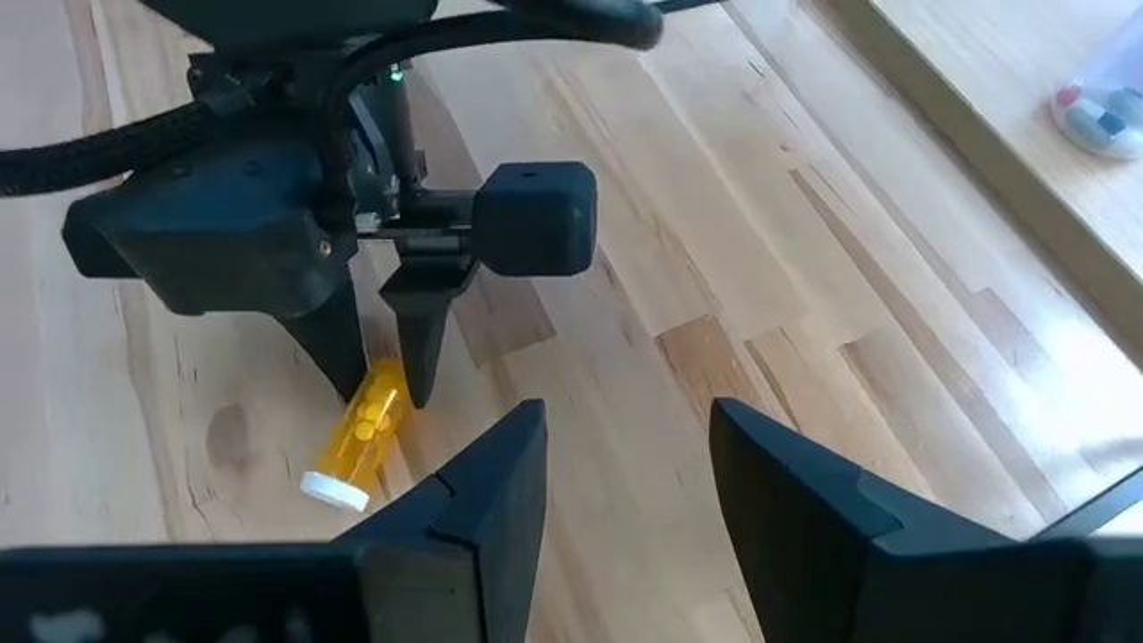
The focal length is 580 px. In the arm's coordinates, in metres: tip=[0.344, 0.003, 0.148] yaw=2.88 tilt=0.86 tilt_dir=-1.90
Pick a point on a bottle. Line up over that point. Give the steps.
Bottle: at (367, 408)
Spot straight below the gripper: (579, 540)
Offset right in the image ≈ -0.093 m
Offset up in the image ≈ 0.050 m
Image right, in the arm's axes = (cos(yaw), sin(yaw)) = (cos(2.88), sin(2.88)) = (-0.966, 0.259)
Image up, in the arm's axes = (-sin(yaw), cos(yaw)) = (-0.259, -0.966)
Move = offset right * image right + offset up * image up = -0.093 * (-0.966, 0.259) + 0.050 * (-0.259, -0.966) = (0.077, -0.072) m
Target = tip + move = (0.344, 0.003) + (0.077, -0.072) = (0.421, -0.069) m
Distance to move = sqrt(0.077^2 + (-0.072)^2) = 0.105 m
Lined up already (within 0.02 m)? 0.105 >= 0.02, so no
